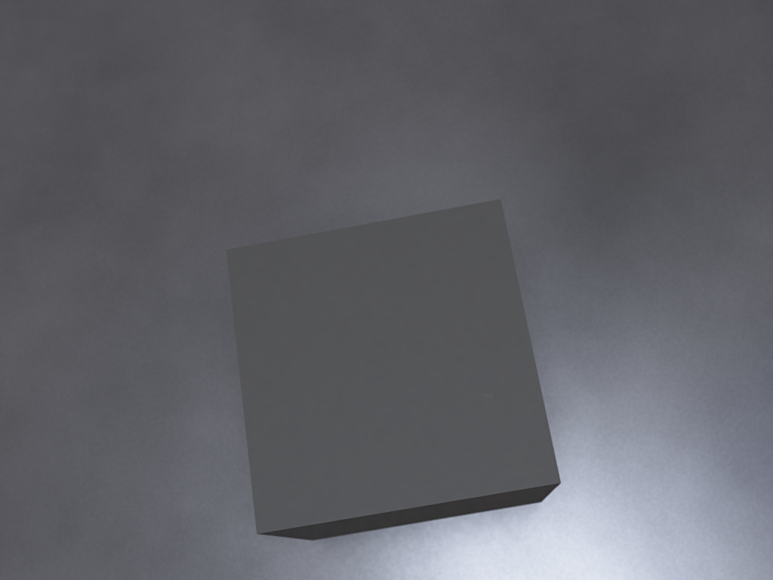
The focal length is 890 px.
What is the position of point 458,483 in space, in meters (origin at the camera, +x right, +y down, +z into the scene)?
(0.014, 0.038, 0.176)

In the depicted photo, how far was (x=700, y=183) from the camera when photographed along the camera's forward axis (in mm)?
253

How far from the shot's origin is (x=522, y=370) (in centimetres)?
18.1

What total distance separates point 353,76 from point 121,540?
5.93 inches

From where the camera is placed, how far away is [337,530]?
21.0 cm

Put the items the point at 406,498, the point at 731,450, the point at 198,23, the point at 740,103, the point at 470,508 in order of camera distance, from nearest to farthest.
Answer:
1. the point at 406,498
2. the point at 470,508
3. the point at 731,450
4. the point at 740,103
5. the point at 198,23

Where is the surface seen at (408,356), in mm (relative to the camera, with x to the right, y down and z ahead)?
(5, 14, 185)

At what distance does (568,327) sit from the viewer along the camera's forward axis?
0.804 ft

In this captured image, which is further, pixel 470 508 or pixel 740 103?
pixel 740 103

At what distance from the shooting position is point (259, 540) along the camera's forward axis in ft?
0.777

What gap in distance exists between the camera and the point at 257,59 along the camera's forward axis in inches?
11.02

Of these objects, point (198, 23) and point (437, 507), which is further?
point (198, 23)

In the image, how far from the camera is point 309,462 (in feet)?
0.592

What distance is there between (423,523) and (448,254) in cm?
8.2

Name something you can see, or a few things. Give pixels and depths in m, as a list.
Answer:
- cube (388, 375): 0.184 m

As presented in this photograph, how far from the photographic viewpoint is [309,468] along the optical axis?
180 mm

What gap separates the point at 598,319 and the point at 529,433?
76 millimetres

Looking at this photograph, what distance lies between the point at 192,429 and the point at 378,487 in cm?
8.7
